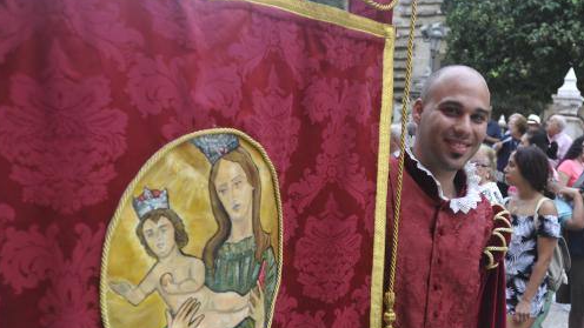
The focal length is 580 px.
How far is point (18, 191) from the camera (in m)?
0.880
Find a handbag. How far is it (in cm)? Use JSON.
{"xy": [557, 255], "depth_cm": 306.0}
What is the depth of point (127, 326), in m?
0.981
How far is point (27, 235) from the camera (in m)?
0.896
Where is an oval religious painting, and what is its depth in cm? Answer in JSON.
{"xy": [194, 274], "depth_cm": 104.7}
